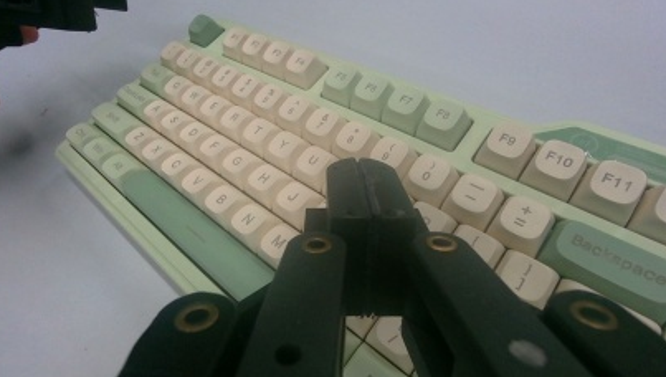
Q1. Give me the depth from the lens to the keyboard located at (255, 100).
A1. 18.9 centimeters.

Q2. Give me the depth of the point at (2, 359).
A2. 16.9 centimeters.

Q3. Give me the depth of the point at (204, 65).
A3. 21.6 centimeters.

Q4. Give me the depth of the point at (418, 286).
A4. 6.9 centimeters.

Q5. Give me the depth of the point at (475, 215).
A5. 13.1 centimeters.

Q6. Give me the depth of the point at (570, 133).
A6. 14.5 centimeters.

